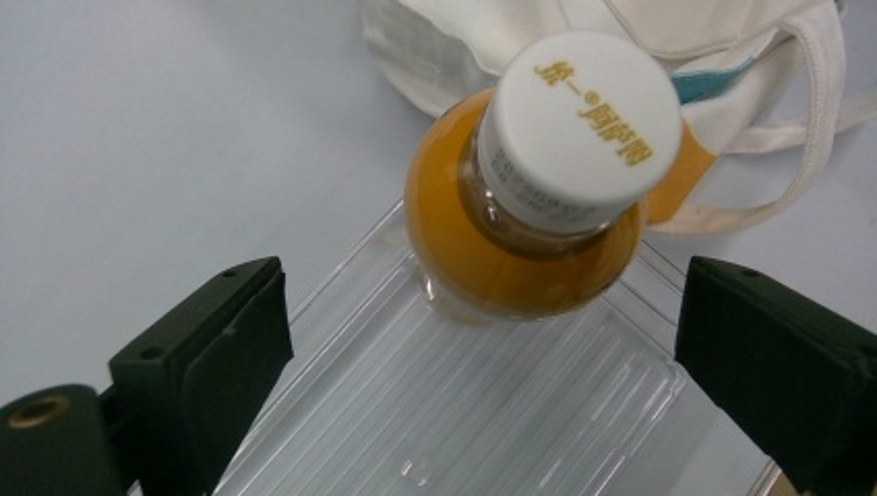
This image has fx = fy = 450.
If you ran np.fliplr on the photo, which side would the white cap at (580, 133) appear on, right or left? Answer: left
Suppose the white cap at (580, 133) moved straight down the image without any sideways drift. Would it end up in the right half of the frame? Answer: yes
